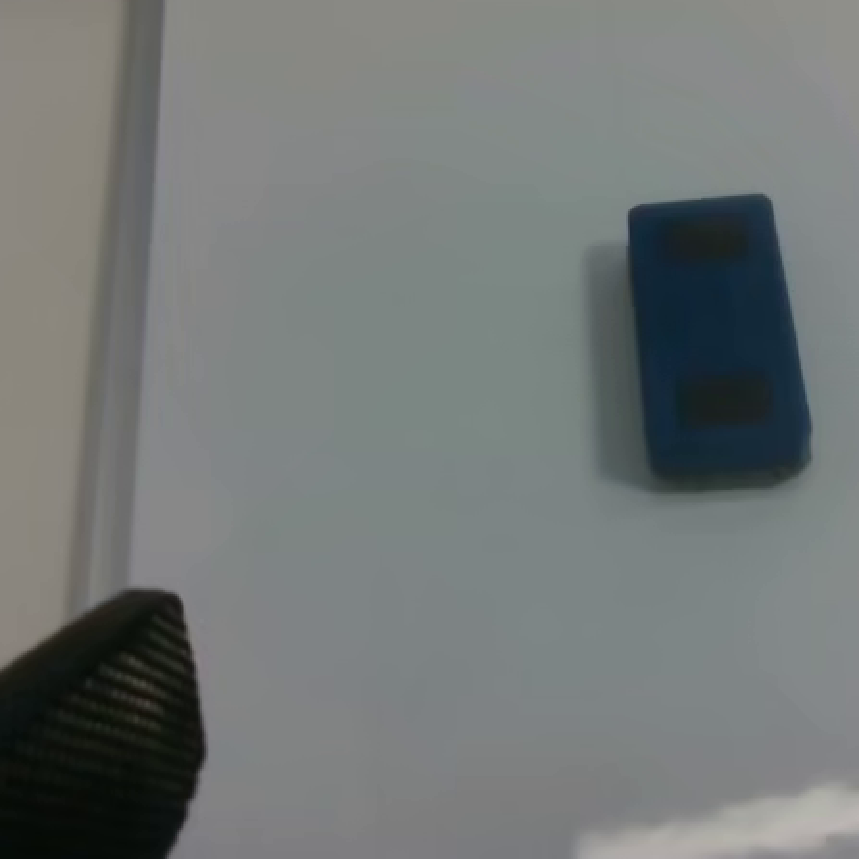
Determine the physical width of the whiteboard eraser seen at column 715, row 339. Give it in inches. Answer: roughly 2.2 in
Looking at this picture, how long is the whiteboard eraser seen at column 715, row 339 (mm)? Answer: roughly 109 mm
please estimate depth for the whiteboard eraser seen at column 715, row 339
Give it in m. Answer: roughly 0.403 m
